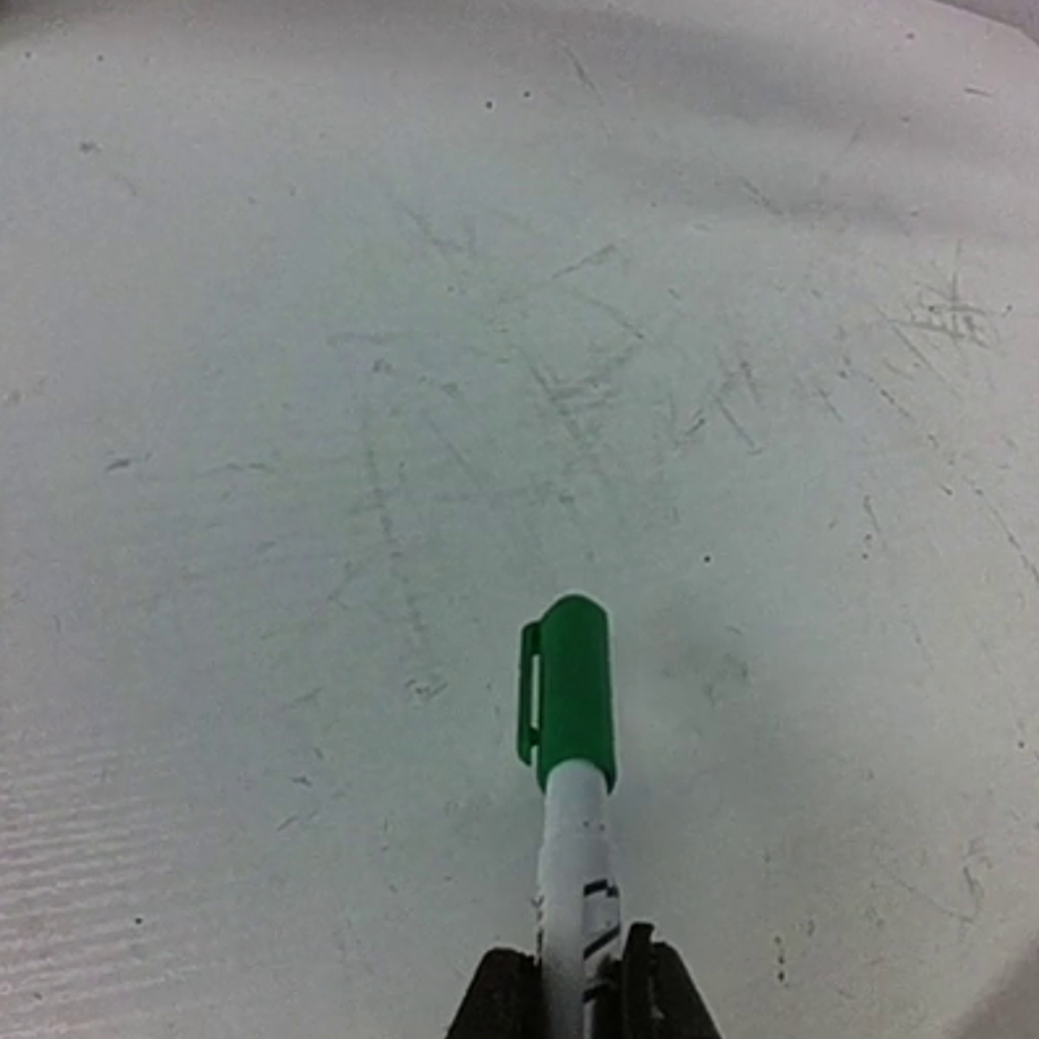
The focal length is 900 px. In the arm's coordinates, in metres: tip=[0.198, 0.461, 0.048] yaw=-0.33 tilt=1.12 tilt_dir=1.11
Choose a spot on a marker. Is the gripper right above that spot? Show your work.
Marker: at (569, 741)
Spot straight below the gripper: (594, 987)
Offset right in the image ≈ -0.001 m
Offset up in the image ≈ 0.036 m
Image right, in the arm's axes = (cos(yaw), sin(yaw)) = (cos(-0.33), sin(-0.33)) = (0.946, -0.324)
Image up, in the arm's axes = (-sin(yaw), cos(yaw)) = (0.324, 0.946)
Move = offset right × image right + offset up × image up = -0.001 × (0.946, -0.324) + 0.036 × (0.324, 0.946) = (0.011, 0.034) m
Target = tip + move = (0.198, 0.461) + (0.011, 0.034) = (0.209, 0.495) m
Length of the move = √(0.011² + 0.034²) = 0.036 m
Lined up (within 0.02 m)? 0.036 ≥ 0.02, so no
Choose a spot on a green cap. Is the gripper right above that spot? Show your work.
Green cap: at (569, 642)
Spot straight below the gripper: (594, 987)
Offset right in the image ≈ 0.001 m
Offset up in the image ≈ 0.054 m
Image right, in the arm's axes = (cos(yaw), sin(yaw)) = (cos(-0.33), sin(-0.33)) = (0.946, -0.324)
Image up, in the arm's axes = (-sin(yaw), cos(yaw)) = (0.324, 0.946)
Move = offset right × image right + offset up × image up = 0.001 × (0.946, -0.324) + 0.054 × (0.324, 0.946) = (0.018, 0.051) m
Target = tip + move = (0.198, 0.461) + (0.018, 0.051) = (0.216, 0.512) m
Length of the move = √(0.018² + 0.051²) = 0.054 m
Lined up (within 0.02 m)? 0.054 ≥ 0.02, so no
